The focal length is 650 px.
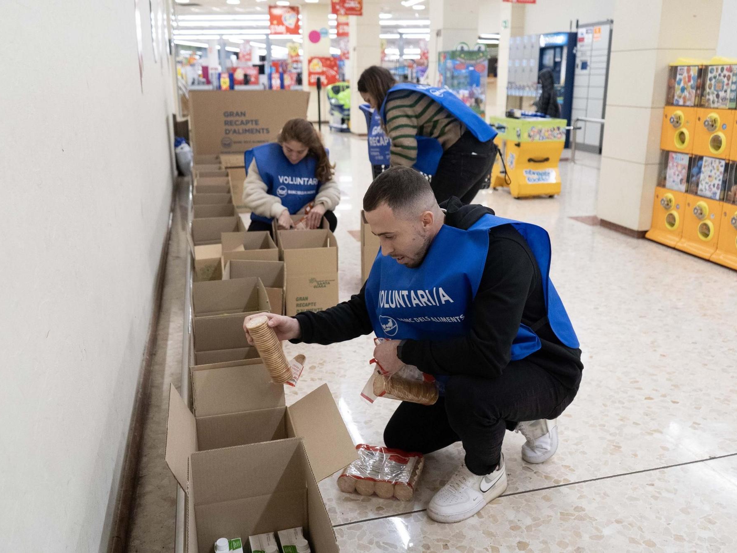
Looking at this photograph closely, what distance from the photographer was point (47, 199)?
1373 millimetres

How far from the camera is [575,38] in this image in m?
11.6

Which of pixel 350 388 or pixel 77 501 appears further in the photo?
pixel 350 388

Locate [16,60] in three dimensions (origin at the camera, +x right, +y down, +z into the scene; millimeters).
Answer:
(-648, -399, 1216)

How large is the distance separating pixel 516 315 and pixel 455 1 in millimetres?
9705

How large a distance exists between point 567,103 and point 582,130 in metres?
0.60

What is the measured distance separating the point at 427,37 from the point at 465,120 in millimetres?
29856

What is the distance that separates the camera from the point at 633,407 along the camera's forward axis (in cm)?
256

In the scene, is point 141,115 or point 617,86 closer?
point 141,115

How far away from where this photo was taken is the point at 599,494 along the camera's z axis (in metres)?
2.04

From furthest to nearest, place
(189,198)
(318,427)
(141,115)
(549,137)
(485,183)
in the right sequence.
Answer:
(549,137), (189,198), (485,183), (141,115), (318,427)

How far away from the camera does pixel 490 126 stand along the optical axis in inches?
136

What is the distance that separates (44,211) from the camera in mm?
1333

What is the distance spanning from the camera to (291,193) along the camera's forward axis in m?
3.69

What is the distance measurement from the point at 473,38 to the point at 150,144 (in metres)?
7.47

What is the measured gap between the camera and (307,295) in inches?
128

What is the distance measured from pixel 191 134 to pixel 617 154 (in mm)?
4006

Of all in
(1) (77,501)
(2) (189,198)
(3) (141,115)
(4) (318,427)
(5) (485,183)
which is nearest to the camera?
(1) (77,501)

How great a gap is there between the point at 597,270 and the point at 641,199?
3.62 feet

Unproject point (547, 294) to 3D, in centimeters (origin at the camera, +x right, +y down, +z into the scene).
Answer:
(52, 5, 187)

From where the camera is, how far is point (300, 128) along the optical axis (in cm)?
346

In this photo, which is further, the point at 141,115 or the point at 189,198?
the point at 189,198

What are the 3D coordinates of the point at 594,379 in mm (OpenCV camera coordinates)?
(990, 449, 2809)
